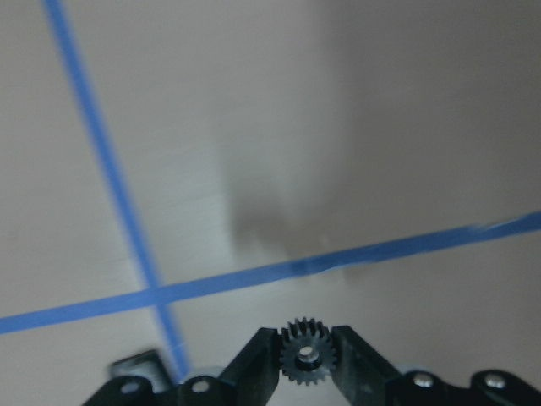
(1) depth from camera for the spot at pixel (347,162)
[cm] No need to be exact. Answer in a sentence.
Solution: The camera is separated from the spot at pixel (347,162) by 19 cm.
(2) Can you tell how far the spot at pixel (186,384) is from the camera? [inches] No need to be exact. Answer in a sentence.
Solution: The estimated depth of the spot at pixel (186,384) from the camera is 4 in.
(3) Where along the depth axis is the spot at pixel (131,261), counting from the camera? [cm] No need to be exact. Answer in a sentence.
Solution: In camera coordinates, the spot at pixel (131,261) has a depth of 21 cm.
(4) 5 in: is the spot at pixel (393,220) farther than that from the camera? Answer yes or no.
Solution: Yes
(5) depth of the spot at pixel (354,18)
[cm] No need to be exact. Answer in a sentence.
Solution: Looking through the camera, the spot at pixel (354,18) is about 18 cm away.
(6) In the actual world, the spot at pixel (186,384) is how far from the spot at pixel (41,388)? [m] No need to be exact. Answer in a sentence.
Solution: The estimated distance from the spot at pixel (41,388) to the spot at pixel (186,384) is 0.17 m.
